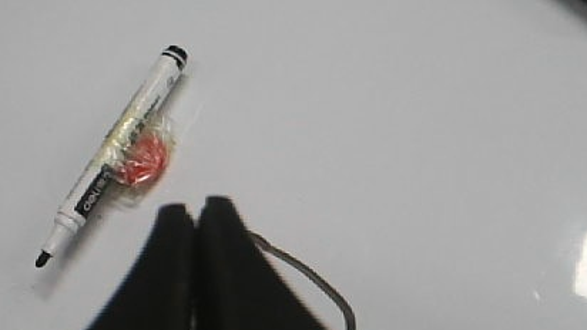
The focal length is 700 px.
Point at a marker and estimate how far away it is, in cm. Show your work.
Location: (71, 216)
Edges: (38, 267), (180, 48)
Span in pixels = sqrt((180 - 38)**2 + (267 - 48)**2) = 261 px
Real span ~ 13.8 cm
Depth = focal length * real span / span in pixels = 700 * 13.8 / 261 = 37.0 cm
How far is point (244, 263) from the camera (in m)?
0.091
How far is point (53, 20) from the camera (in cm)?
49.0
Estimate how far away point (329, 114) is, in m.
0.357
